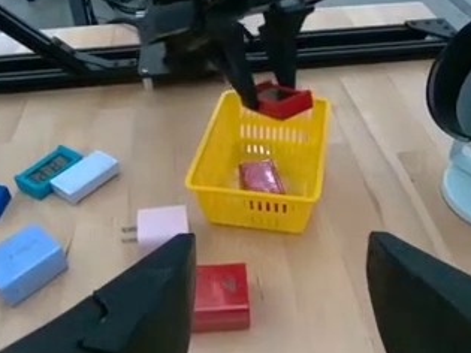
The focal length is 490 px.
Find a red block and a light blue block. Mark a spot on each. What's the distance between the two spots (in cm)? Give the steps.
Red block: at (222, 296), depth ≈ 35.7 cm
Light blue block: at (23, 264), depth ≈ 38.5 cm
Difference in the image plane ≈ 16.1 cm
Depth difference = 38.5 − 35.7 = 2.8 cm
Distance = √(difference in the image plane² + depth difference²) = √(16.1² + 2.8²) = 16.3 cm
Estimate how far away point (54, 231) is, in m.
0.45
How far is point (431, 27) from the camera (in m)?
0.70
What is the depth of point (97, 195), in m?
0.48
